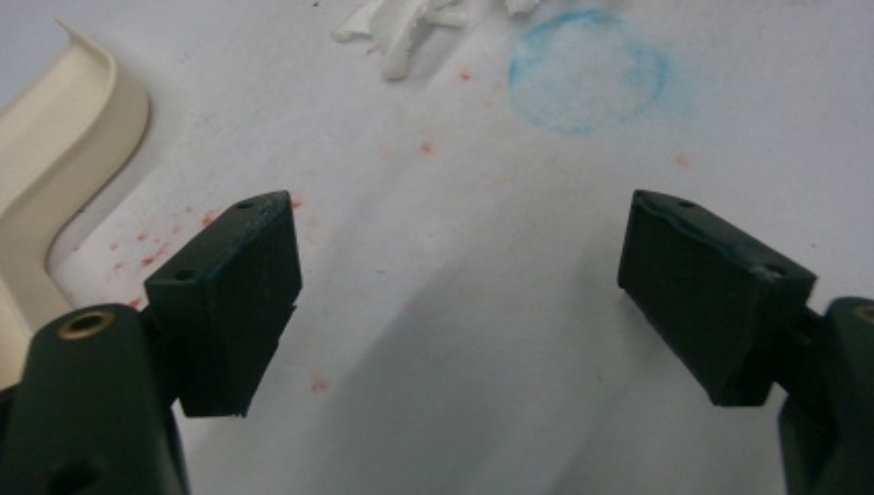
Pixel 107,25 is 0 mm above the work surface.
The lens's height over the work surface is 109 mm.
